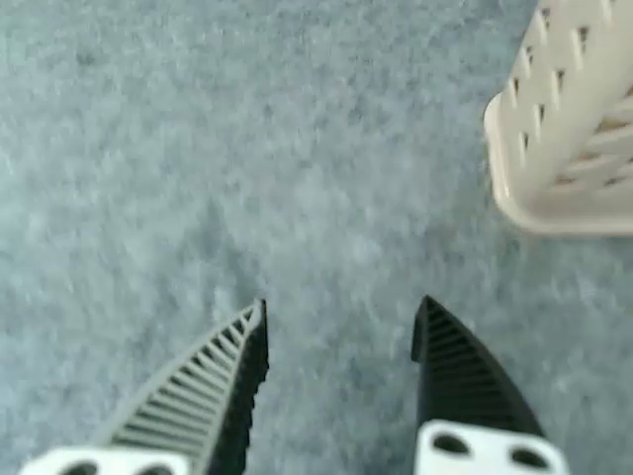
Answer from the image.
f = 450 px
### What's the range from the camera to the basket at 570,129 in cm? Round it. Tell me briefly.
The depth is 13 cm.

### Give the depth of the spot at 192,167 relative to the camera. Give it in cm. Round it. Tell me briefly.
I'd estimate 22 cm.

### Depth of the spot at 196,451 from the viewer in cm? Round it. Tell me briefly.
That's 8 cm.

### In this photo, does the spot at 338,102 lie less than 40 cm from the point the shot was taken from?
yes

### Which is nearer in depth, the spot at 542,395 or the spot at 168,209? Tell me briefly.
It's the spot at 542,395.

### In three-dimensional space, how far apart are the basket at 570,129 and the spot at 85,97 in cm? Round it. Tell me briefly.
Around 23 cm, point to point.

